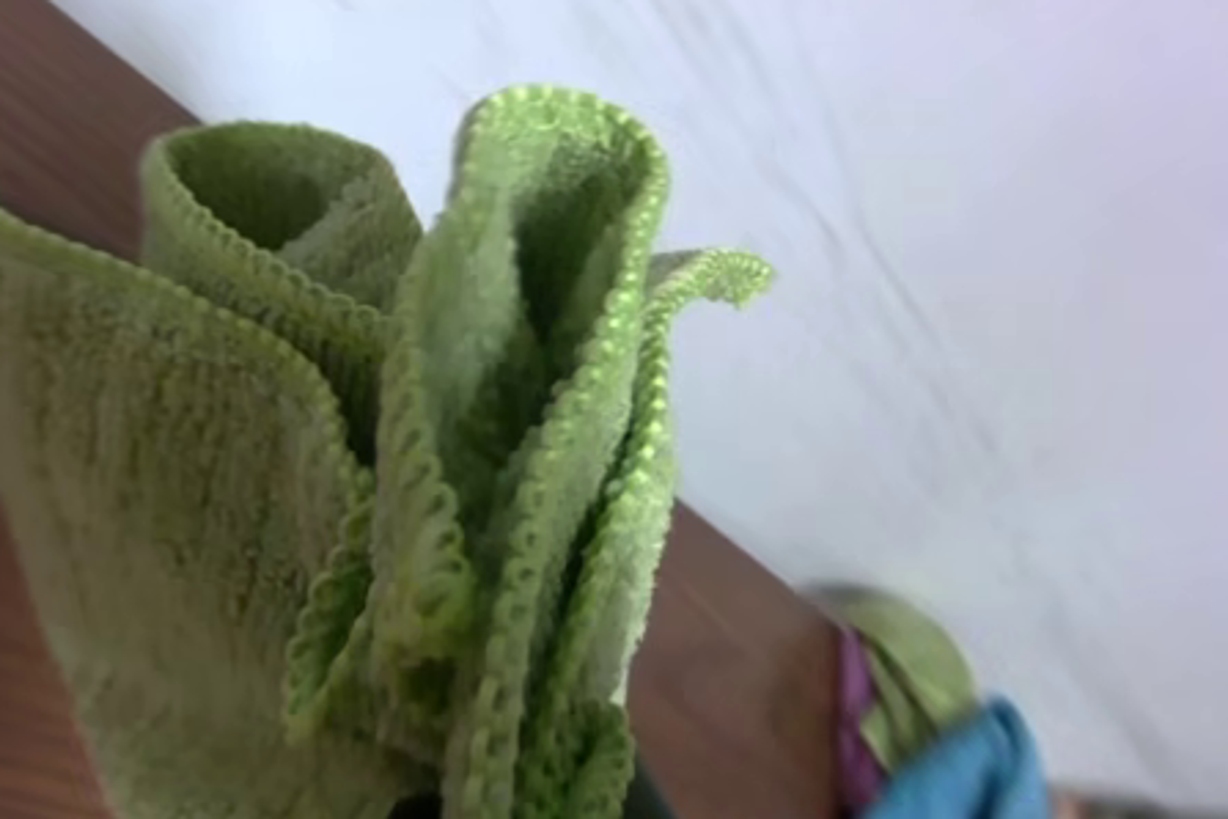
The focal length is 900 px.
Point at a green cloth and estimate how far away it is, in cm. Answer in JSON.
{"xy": [927, 691], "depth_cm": 63.1}
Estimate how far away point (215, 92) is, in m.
0.326
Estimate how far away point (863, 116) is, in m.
0.336
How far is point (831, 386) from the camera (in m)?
0.475
